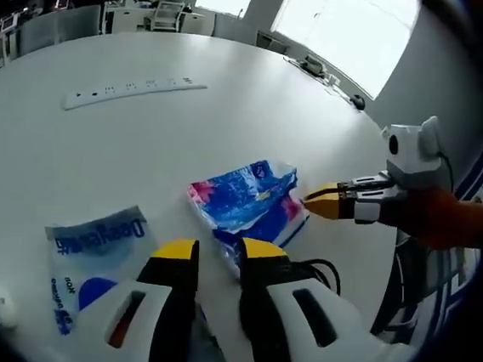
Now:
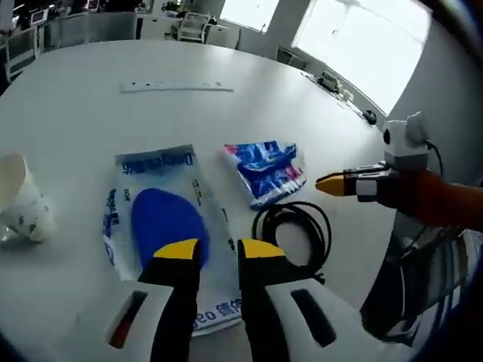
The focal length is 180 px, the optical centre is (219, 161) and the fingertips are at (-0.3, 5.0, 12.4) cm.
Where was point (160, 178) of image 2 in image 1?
[103, 259]
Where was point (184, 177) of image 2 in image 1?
[135, 256]
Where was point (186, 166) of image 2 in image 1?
[135, 238]
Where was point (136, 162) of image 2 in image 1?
[69, 239]
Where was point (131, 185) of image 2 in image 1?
[71, 271]
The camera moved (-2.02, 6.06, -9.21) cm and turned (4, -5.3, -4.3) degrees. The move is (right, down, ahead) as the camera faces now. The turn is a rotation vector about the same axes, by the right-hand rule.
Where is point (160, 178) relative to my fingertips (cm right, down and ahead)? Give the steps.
In image 1: (103, 259)
Lens distortion: too large to triangulate
Depth by eye ≈ 20.2 cm
Right of the camera ≈ -6.9 cm
Down from the camera ≈ 1.9 cm
From the fingertips = (right, down, depth) - fingertips = (-6.9, 1.9, 20.2) - (-0.3, 5.0, 12.4) = (-6.6, -3.1, 7.8) cm
Between the fingers? no
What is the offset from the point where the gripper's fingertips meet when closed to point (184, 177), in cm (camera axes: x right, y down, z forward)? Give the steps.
In image 1: (135, 256)
Lens distortion: too large to triangulate
Depth by eye ≈ 21.1 cm
Right of the camera = (x - centre x) × depth / focal length = (184 - 219) × 21.1 / 180 = -4.1 cm
Down from the camera = (y - centre y) × depth / focal length = (177 - 161) × 21.1 / 180 = 1.9 cm
From the fingertips = (right, down, depth) - fingertips = (-4.1, 1.9, 21.1) - (-0.3, 5.0, 12.4) = (-3.8, -3.1, 8.7) cm
Between the fingers? no
